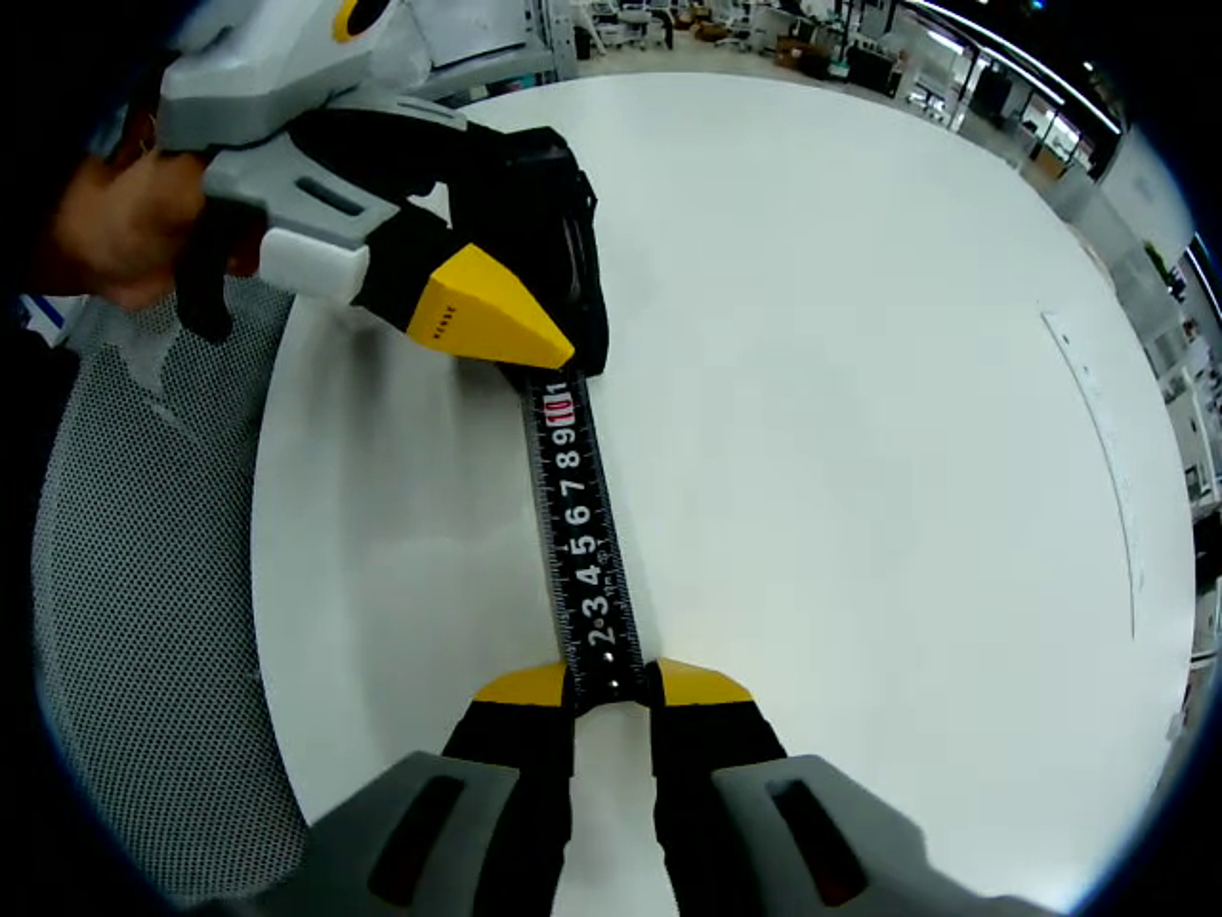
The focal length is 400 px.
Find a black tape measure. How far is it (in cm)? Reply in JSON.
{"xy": [596, 629], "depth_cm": 11.4}
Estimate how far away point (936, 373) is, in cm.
15.6
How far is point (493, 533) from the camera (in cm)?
14.2
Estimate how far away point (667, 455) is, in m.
0.148
